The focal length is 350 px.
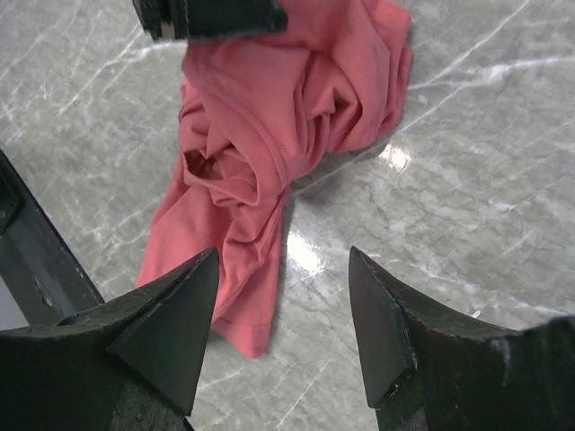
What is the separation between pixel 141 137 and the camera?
1.374ft

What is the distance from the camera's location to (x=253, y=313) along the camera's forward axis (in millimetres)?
320

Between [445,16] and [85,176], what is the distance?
17.51 inches

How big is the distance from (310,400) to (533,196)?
24.8 centimetres

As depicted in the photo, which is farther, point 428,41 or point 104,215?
point 104,215

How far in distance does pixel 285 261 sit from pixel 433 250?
5.16 inches

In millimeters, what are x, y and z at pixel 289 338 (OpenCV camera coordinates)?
(-4, 116, 326)

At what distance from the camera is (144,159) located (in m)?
0.415

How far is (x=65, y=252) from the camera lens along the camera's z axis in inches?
18.18

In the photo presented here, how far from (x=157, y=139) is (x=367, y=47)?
265 mm

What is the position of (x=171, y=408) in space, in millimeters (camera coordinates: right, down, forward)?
(-33, 52, 94)

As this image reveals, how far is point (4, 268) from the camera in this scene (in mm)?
508

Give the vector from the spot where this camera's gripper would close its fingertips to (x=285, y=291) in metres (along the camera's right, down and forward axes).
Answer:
(-0.003, 0.054, 0.181)

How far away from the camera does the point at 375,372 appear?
0.314 feet

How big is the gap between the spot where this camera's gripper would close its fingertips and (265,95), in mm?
143

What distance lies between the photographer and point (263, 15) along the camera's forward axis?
0.781 feet

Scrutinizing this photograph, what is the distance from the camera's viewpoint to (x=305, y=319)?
0.321 meters

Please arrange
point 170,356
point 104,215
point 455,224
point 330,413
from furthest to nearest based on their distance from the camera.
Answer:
point 104,215, point 330,413, point 455,224, point 170,356

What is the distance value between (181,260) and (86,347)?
10.91 inches

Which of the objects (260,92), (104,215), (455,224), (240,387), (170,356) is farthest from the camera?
(104,215)

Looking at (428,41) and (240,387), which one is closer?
(428,41)

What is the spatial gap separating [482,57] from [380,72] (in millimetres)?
86

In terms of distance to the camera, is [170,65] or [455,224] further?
[170,65]

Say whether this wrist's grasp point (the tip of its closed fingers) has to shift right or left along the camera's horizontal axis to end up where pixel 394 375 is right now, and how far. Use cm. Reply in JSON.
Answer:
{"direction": "right", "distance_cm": 2.8}

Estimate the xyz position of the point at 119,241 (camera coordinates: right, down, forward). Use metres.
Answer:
(-0.210, 0.034, 0.423)

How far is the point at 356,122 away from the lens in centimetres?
27.5

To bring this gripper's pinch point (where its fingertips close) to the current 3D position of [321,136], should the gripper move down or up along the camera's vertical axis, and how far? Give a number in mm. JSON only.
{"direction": "up", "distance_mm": 78}
